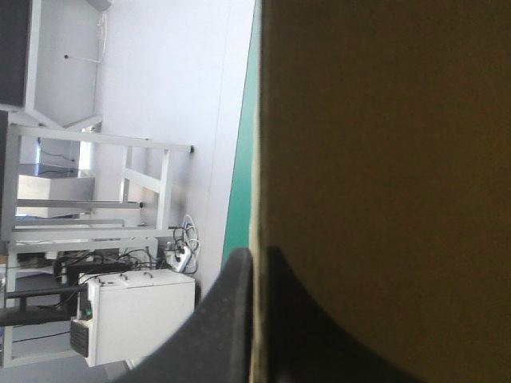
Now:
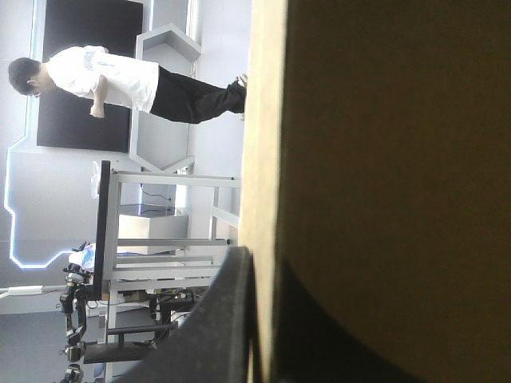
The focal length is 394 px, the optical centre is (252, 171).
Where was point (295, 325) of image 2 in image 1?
on the gripper
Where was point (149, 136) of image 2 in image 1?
[49, 88]
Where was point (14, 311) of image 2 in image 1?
out of view
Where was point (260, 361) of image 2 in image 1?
on the gripper
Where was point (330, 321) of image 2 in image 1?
on the gripper
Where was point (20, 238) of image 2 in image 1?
out of view
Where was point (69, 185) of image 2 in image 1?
out of view
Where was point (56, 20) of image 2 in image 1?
out of view
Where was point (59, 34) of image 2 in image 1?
out of view
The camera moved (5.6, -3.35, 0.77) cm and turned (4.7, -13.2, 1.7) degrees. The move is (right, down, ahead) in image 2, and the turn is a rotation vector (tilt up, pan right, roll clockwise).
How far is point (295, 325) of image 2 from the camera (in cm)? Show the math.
Same point in image 1: it moves with the camera, so can't triangulate
Depth ~ 7.8 cm
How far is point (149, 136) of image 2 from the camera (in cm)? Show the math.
Same point in image 1: (49, 88)
Lens distortion: small
Without the rotation = (49, 88) rotated by (-4.7, 13.2, -1.7) degrees = (153, 131)
Parallax in y = 131 - 136 = -5 px, too small to triangulate
Depth ~ 345.6 cm
